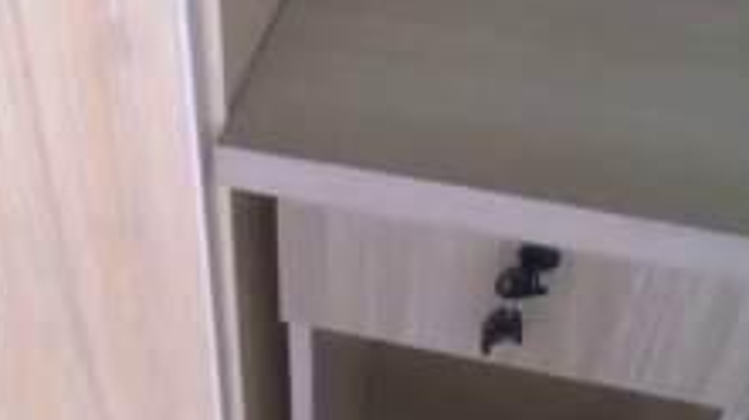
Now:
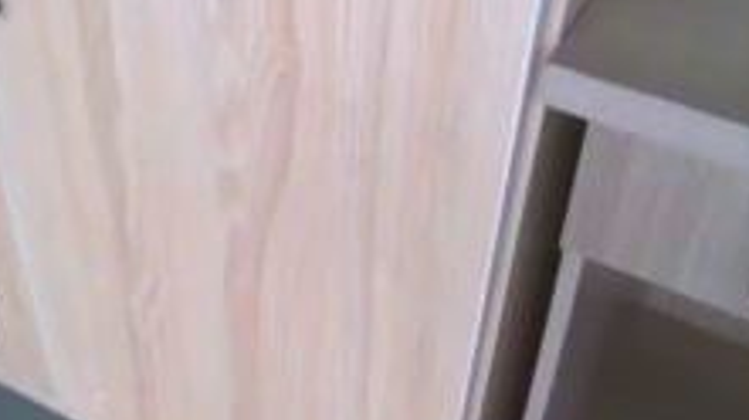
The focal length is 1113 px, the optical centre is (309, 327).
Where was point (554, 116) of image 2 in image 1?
[240, 197]
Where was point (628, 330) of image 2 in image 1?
[394, 344]
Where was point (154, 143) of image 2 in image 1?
out of view
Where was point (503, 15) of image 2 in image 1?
[158, 103]
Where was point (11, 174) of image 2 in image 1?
out of view
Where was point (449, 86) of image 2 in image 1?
[122, 181]
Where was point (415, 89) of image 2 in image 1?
[88, 189]
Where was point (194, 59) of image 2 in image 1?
out of view
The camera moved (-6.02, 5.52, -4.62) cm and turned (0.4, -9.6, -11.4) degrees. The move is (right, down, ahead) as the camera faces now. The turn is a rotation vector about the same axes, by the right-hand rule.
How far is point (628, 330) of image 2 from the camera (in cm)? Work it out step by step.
In image 1: (394, 344)
Lens distortion: small
Without the rotation = (394, 344) rotated by (-0.4, 9.6, 11.4) degrees = (579, 388)
Parallax in y = 388 − 330 = 58 px
Pixels from centre = 388 − 327 = 61 px
Depth = (focal length × move down − pixels from centre × move ahead) / parallax = (1113 × 5.52 − 61 × (-4.62)) / 58 = (6143.76 − (-281.82)) / 58 = 6425.58 / 58 = 110.8 cm
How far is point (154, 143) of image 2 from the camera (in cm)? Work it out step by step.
In image 1: out of view, so can't triangulate
Depth ≈ 74.8 cm
